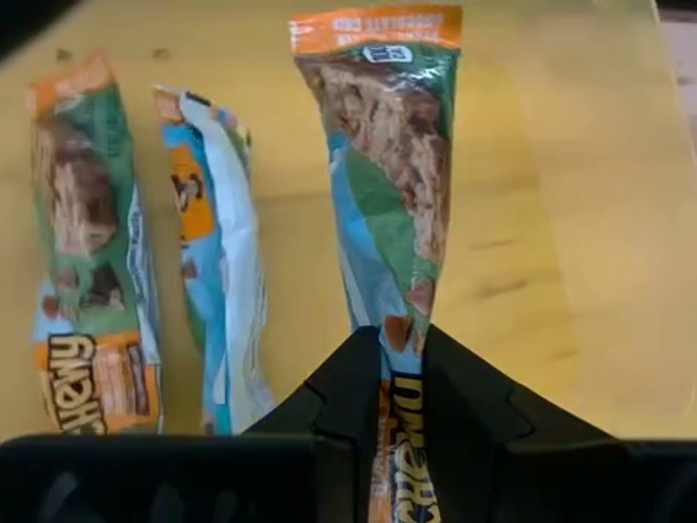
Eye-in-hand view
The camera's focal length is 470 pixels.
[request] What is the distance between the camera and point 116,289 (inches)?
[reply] Close to 5.5 in.
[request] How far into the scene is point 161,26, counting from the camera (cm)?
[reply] About 18.1 cm.
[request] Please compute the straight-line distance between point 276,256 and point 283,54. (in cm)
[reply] It's about 8.5 cm.
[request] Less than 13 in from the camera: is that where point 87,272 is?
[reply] Yes
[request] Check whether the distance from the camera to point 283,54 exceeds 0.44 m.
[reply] No
